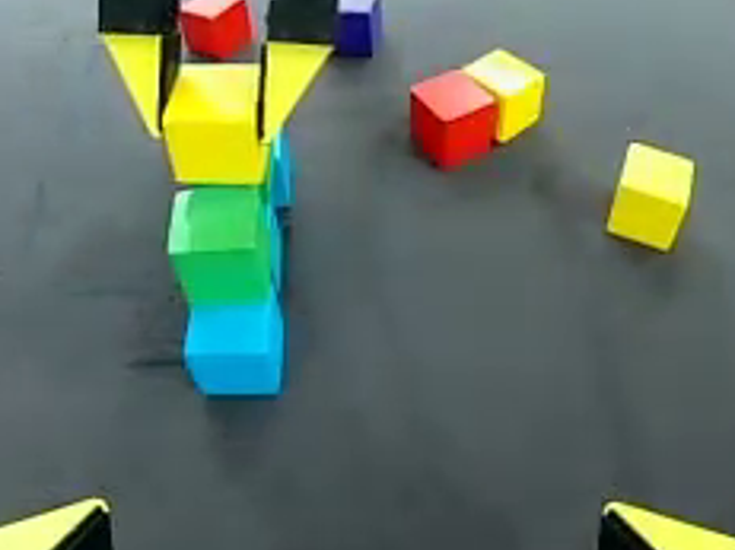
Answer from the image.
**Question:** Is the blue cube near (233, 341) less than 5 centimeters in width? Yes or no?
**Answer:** yes

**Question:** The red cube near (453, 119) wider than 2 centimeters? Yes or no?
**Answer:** yes

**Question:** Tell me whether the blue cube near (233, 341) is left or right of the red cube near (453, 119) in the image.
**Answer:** left

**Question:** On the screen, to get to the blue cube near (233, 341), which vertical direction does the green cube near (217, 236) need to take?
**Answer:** down

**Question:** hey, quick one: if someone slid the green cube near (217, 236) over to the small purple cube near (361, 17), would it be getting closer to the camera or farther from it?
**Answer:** farther

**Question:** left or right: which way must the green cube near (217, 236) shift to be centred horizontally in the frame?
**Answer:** right

